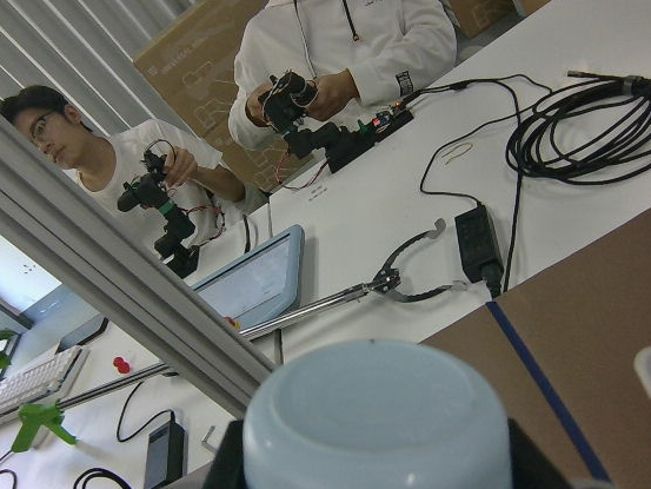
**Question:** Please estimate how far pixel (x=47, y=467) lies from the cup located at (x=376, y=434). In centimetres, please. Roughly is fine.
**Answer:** I'd say 106 cm.

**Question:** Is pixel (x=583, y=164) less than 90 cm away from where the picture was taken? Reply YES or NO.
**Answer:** YES

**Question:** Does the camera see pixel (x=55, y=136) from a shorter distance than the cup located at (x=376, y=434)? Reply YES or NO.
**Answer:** NO

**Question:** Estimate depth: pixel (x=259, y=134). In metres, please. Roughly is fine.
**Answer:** The depth is 1.46 m.

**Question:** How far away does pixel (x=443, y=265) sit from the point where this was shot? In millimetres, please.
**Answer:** That's 740 mm.

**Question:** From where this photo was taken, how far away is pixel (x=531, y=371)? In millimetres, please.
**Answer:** Depth: 473 mm.

